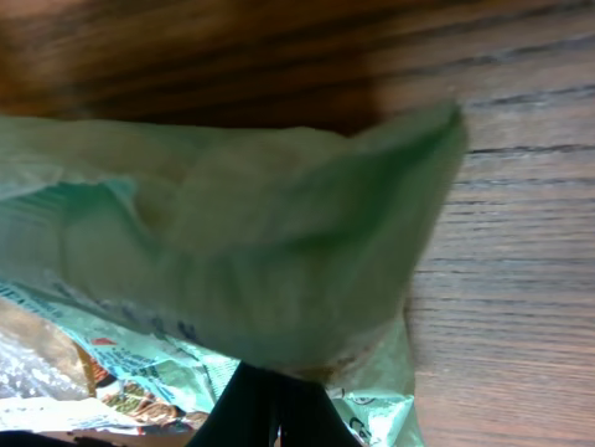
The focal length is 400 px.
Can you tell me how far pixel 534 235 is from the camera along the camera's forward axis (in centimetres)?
7.1

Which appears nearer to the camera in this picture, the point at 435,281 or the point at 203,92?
the point at 203,92

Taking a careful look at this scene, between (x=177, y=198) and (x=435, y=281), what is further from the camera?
(x=435, y=281)

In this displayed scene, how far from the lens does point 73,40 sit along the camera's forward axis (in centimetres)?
6.1

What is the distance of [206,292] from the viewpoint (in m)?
0.06

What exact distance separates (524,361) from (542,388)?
0.01m

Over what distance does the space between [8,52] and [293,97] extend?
4.9 cm

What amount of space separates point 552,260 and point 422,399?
0.08m

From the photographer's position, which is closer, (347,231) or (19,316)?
(347,231)

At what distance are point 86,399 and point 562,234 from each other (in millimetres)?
120

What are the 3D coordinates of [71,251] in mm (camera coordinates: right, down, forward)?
(-35, 4, 60)

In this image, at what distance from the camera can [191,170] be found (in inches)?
2.45

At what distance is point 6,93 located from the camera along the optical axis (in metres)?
0.07

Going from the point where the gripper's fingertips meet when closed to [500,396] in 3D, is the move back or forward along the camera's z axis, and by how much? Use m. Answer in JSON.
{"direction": "forward", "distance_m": 0.026}

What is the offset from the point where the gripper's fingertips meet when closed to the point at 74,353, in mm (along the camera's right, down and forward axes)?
(-52, 0, 7)

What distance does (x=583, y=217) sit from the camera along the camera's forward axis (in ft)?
0.22

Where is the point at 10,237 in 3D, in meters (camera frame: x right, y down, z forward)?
(-0.045, 0.002, 0.060)

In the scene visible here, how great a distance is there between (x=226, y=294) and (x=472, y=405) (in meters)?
0.10

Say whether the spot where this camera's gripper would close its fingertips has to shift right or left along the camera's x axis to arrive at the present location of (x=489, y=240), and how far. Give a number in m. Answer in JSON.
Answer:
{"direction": "right", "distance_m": 0.040}

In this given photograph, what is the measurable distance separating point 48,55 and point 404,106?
57 millimetres

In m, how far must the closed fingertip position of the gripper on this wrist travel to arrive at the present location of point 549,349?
0.07

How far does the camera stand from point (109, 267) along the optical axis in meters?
0.06

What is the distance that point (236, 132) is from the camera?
6.5 cm

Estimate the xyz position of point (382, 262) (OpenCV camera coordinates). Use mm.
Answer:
(14, 7, 69)

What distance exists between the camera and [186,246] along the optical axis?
6.2cm
